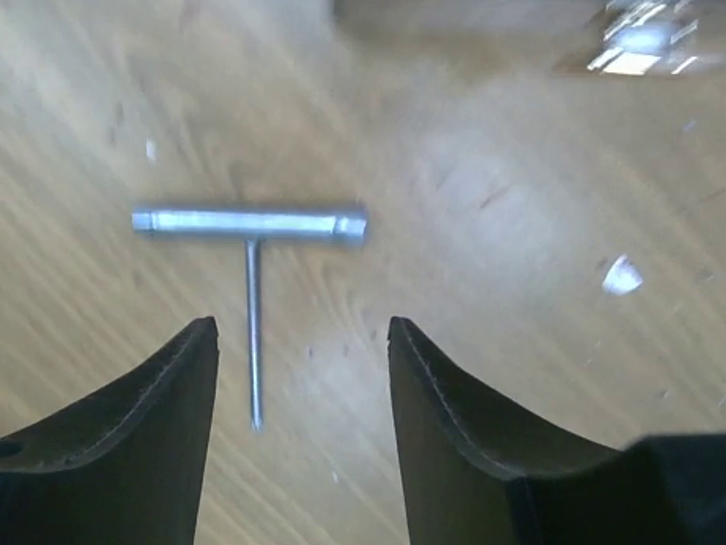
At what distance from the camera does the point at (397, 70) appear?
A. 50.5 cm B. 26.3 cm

B. 26.3 cm

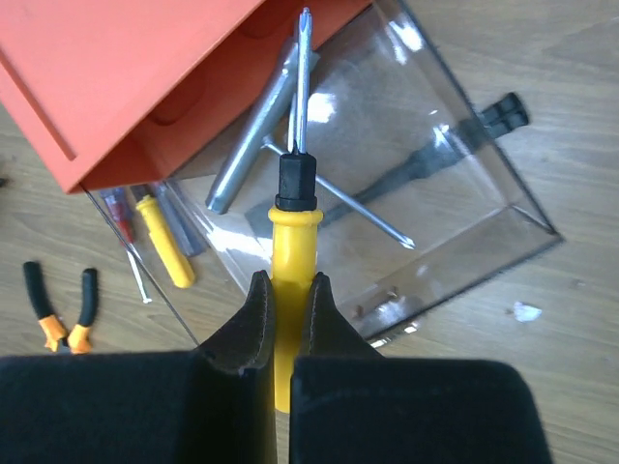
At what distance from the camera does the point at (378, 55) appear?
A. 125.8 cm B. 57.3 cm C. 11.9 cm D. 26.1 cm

D. 26.1 cm

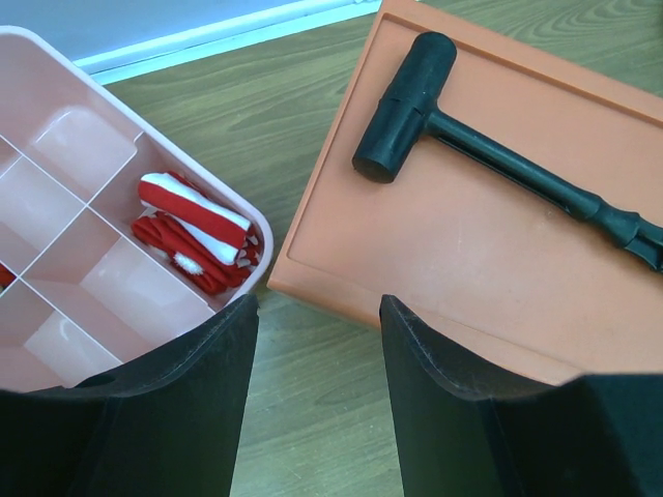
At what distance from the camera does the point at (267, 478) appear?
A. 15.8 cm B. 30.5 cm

B. 30.5 cm

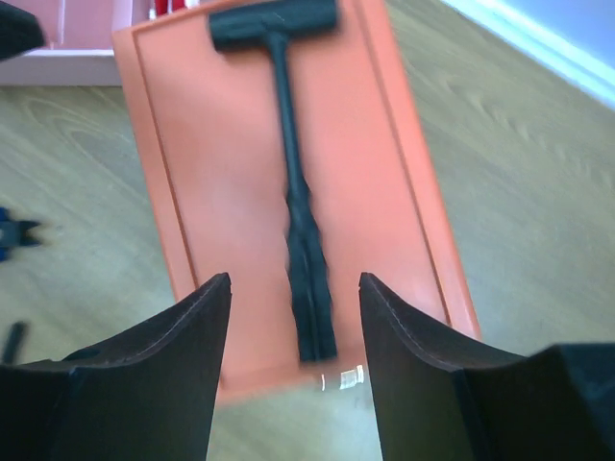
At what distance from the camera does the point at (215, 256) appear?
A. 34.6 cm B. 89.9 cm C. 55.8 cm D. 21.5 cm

D. 21.5 cm

